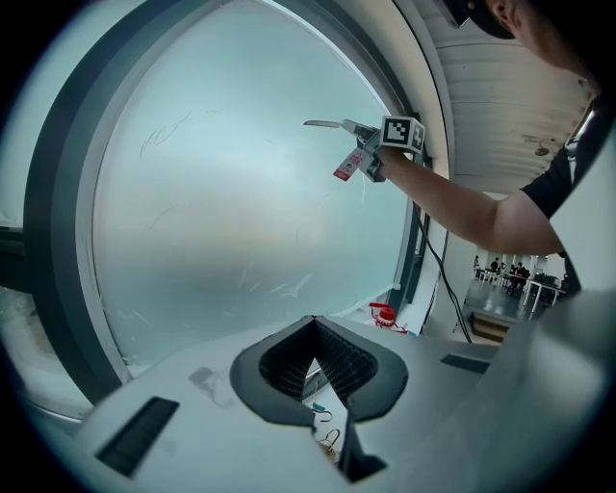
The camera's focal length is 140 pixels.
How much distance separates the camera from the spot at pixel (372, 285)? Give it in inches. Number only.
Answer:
34.1
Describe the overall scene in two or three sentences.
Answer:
A person on the right reaches an arm toward a large, rounded window with frosted-looking glass, with a device bearing a black-and-white square marker at their hand. The dark jaws of a gripper fill the lower middle of the view. In the background on the right, several people are gathered near tables in a bright room.
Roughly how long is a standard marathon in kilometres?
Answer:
About 42 kilometres
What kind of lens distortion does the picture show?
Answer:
Strong fisheye distortion with dark corners
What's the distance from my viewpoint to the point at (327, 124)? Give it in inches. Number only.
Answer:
16.2
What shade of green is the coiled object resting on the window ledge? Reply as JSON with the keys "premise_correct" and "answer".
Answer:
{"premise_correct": false, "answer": "The coiled object on the ledge is red, not green."}
